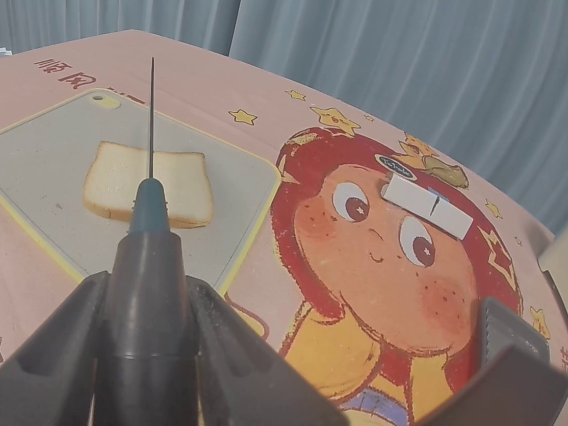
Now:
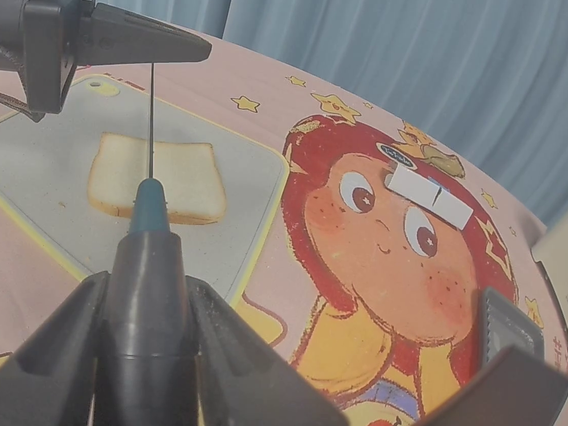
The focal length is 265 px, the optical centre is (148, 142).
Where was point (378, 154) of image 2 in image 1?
[375, 165]
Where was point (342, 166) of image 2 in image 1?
[337, 176]
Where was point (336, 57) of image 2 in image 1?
[341, 73]
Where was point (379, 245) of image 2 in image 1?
[371, 254]
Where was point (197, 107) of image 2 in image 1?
[194, 120]
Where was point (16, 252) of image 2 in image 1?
[13, 247]
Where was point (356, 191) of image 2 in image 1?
[350, 200]
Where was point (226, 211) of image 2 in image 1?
[213, 217]
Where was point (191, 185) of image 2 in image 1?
[181, 192]
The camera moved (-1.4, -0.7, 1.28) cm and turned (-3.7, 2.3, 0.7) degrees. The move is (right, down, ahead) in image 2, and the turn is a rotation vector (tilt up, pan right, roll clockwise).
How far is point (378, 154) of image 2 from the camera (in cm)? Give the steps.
Same point in image 1: (375, 165)
Lens distortion: too large to triangulate
Depth by eye ≈ 26.7 cm
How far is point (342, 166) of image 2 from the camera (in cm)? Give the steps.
Same point in image 1: (337, 176)
Lens distortion: too large to triangulate
Depth by eye ≈ 24.4 cm
